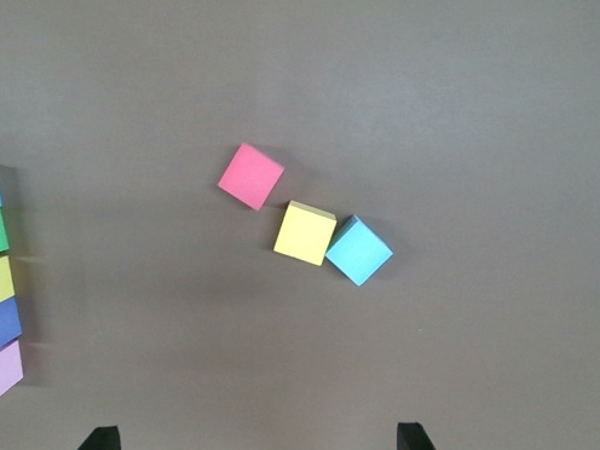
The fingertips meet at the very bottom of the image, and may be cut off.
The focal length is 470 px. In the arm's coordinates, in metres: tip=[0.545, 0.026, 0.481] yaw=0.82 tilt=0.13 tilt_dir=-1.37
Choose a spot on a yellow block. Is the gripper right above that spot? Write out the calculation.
Yellow block: at (307, 226)
Spot straight below the gripper: (304, 234)
Error right in the image ≈ 0.003 m
Error up in the image ≈ 0.010 m
Image right, in the arm's axes = (cos(yaw), sin(yaw)) = (cos(0.82), sin(0.82)) = (0.682, 0.731)
Image up, in the arm's axes = (-sin(yaw), cos(yaw)) = (-0.731, 0.682)
Move = error right × image right + error up × image up = 0.003 × (0.682, 0.731) + 0.010 × (-0.731, 0.682) = (-0.005, 0.009) m
Goal = tip + move = (0.545, 0.026) + (-0.005, 0.009) = (0.540, 0.035) m
Distance to move = √((-0.005)² + 0.009²) = 0.010 m
Lined up (within 0.02 m)? 0.010 < 0.02, so yes
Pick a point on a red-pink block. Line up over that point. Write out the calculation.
Red-pink block: at (252, 176)
Spot straight below the gripper: (304, 234)
Error right in the image ≈ -0.064 m
Error up in the image ≈ 0.072 m
Image right, in the arm's axes = (cos(yaw), sin(yaw)) = (cos(0.82), sin(0.82)) = (0.682, 0.731)
Image up, in the arm's axes = (-sin(yaw), cos(yaw)) = (-0.731, 0.682)
Move = error right × image right + error up × image up = -0.064 × (0.682, 0.731) + 0.072 × (-0.731, 0.682) = (-0.096, 0.002) m
Goal = tip + move = (0.545, 0.026) + (-0.096, 0.002) = (0.449, 0.028) m
Distance to move = √((-0.096)² + 0.002²) = 0.096 m
Lined up before the move (within 0.02 m)? 0.096 ≥ 0.02, so no
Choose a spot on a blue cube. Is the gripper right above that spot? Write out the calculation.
Blue cube: at (358, 253)
Spot straight below the gripper: (304, 234)
Error right in the image ≈ 0.066 m
Error up in the image ≈ -0.024 m
Image right, in the arm's axes = (cos(yaw), sin(yaw)) = (cos(0.82), sin(0.82)) = (0.682, 0.731)
Image up, in the arm's axes = (-sin(yaw), cos(yaw)) = (-0.731, 0.682)
Move = error right × image right + error up × image up = 0.066 × (0.682, 0.731) + (-0.024) × (-0.731, 0.682) = (0.063, 0.032) m
Goal = tip + move = (0.545, 0.026) + (0.063, 0.032) = (0.608, 0.058) m
Distance to move = √(0.063² + 0.032²) = 0.071 m
Lined up (within 0.02 m)? 0.071 ≥ 0.02, so no
